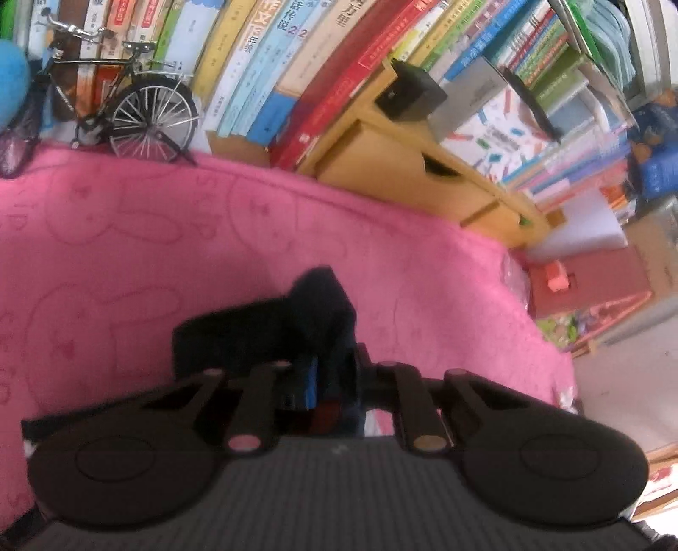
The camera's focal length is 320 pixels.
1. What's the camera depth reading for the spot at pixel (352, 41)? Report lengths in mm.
179 mm or so.
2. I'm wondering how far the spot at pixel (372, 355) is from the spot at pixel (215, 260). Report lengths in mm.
Best guess: 136 mm.
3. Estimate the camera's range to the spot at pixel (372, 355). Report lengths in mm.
Roughly 242 mm from the viewpoint.
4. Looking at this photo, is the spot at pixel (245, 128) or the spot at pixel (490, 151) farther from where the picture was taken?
The spot at pixel (490, 151) sits farther back.
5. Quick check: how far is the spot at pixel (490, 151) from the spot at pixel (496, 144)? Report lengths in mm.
Roughly 12 mm in a straight line.
